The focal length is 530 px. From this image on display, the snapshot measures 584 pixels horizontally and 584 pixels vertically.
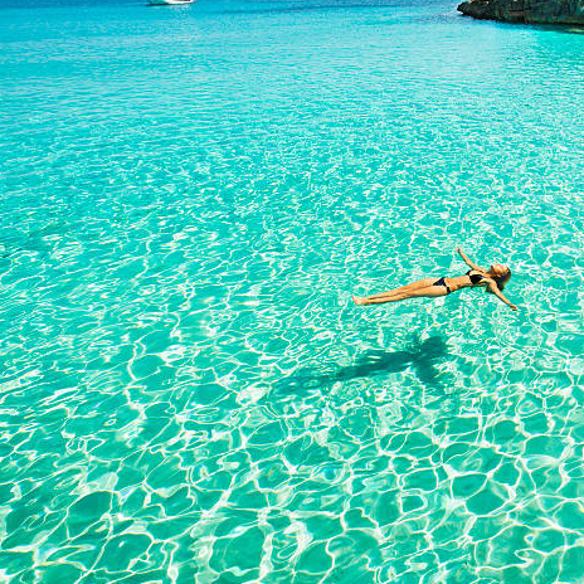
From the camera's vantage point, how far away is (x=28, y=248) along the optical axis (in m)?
10.6

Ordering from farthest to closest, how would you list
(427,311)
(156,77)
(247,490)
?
(156,77) > (427,311) > (247,490)

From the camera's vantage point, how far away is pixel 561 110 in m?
18.9

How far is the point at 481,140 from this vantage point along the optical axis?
15.9 meters

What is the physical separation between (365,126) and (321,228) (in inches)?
323

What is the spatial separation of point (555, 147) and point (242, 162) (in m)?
9.05

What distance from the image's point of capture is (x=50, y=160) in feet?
50.5

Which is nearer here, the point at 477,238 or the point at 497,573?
the point at 497,573

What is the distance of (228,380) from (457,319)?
373cm

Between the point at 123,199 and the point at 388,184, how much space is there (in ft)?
21.2

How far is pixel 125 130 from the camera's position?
18.1 metres

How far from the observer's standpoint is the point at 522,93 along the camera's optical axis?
70.3 ft

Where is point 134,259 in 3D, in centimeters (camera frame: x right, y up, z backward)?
(-302, 62, -1019)

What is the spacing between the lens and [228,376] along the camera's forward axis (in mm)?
7403

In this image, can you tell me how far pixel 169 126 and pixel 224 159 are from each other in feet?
14.5

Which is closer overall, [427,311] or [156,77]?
[427,311]

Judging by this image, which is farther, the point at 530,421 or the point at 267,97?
the point at 267,97

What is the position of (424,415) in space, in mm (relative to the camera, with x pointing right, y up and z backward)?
(1653, -1536, -6649)

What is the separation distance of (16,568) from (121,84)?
24.0 meters

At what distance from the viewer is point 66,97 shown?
73.6 feet

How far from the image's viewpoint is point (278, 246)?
10476mm

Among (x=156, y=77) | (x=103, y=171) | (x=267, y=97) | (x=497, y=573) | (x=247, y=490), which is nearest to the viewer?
(x=497, y=573)

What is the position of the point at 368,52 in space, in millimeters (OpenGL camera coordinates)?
(4950, 15608, -33764)
